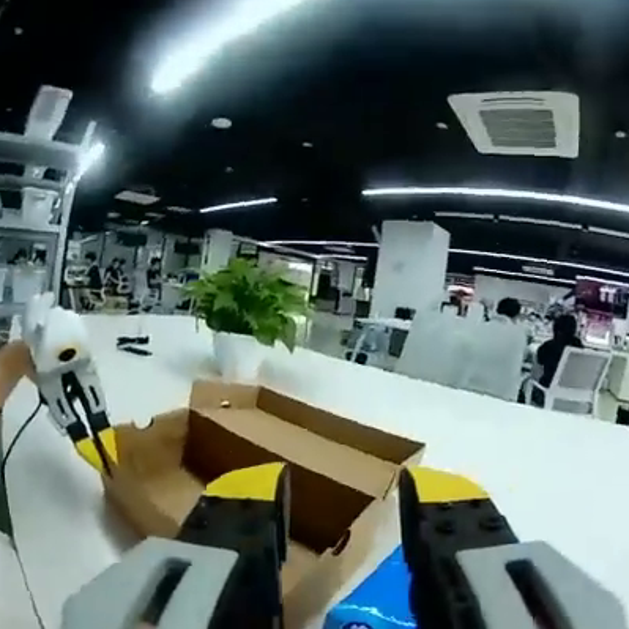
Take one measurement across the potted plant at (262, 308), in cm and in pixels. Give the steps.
Physical span ≈ 26.6 cm
Endpoints: (214, 335), (298, 290)
Apparent span = √((298 - 214)² + (335 - 290)²) = 95 px
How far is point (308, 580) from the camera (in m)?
0.176
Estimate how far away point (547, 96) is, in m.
1.451
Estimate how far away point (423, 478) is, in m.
0.096
